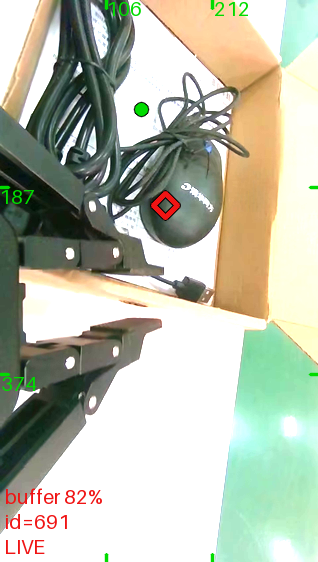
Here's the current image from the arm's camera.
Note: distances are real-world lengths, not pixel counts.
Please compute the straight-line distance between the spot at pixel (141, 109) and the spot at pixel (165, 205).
88 millimetres
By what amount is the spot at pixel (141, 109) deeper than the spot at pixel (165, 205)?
33 millimetres
